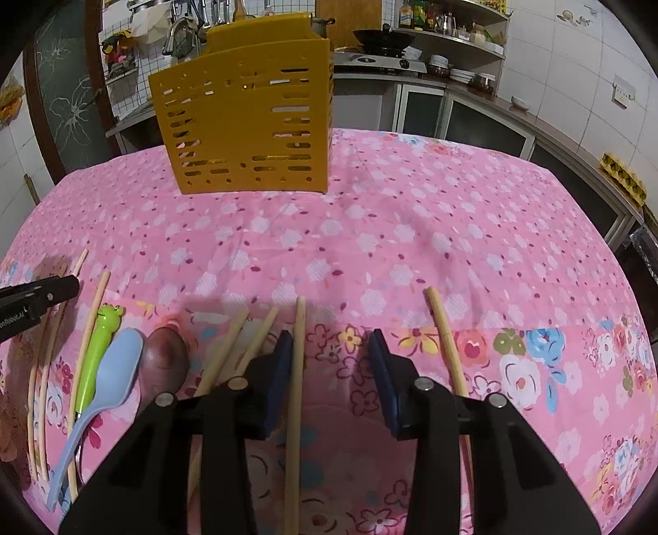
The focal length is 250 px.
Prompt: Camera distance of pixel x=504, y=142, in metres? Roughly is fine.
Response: About 0.82 m

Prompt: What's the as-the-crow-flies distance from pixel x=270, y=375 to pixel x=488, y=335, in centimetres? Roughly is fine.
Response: About 12 cm

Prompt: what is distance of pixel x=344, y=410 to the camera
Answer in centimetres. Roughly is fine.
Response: About 10 cm

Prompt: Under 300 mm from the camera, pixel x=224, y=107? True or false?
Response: True

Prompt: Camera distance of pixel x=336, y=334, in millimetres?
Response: About 129 mm

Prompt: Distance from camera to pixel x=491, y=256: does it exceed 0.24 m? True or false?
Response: False

